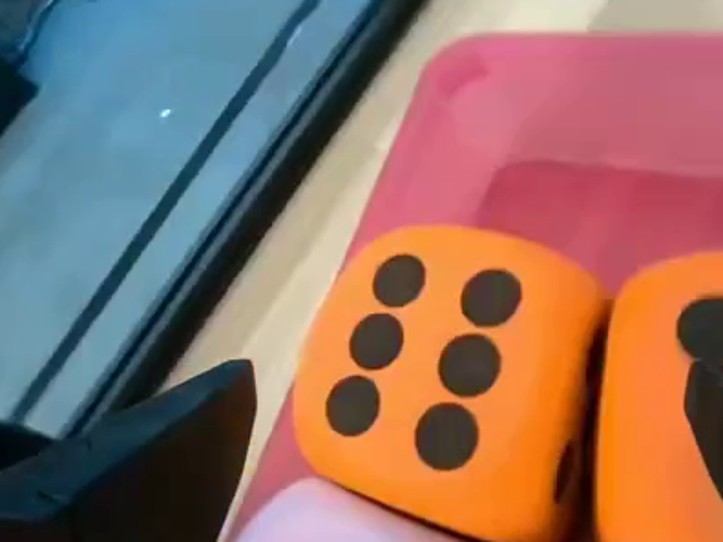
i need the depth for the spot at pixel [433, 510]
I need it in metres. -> 0.157 m.
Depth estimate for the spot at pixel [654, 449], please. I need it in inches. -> 5.6 in.
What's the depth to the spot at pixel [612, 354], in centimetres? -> 16.0 cm.
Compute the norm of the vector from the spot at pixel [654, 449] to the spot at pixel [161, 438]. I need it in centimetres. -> 12.1 cm.
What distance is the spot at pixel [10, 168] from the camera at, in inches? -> 84.1 in.
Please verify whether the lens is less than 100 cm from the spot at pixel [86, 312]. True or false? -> False.
